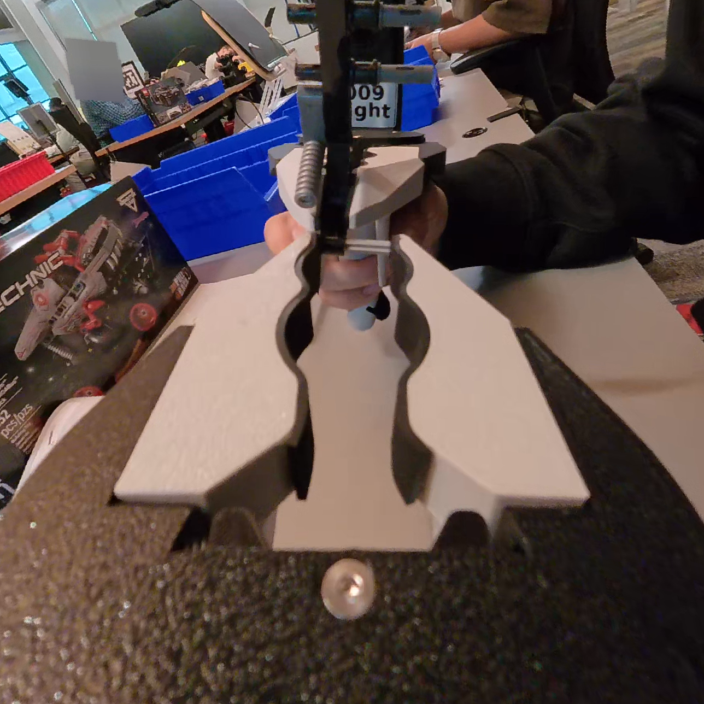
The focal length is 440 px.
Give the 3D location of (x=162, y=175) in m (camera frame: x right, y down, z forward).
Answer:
(-0.326, -0.307, 0.709)

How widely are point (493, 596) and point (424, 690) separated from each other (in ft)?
0.039

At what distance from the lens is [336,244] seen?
141 mm

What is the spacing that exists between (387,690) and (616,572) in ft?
0.106

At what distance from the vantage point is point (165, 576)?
0.183ft

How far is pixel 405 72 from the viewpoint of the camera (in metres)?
0.120

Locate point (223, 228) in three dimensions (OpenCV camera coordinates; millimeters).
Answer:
(-164, -162, 537)

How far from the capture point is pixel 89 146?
320.6 cm

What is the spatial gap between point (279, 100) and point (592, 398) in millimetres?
1472

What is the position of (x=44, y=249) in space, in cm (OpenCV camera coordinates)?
(-25.1, -8.7, 34.8)

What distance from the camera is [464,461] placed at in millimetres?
72

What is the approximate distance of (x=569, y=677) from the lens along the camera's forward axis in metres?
0.049

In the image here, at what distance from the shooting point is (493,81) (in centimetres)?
98.6

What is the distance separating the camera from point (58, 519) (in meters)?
0.064

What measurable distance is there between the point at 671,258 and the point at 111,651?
5.320 feet

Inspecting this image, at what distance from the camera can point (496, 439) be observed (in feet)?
0.246
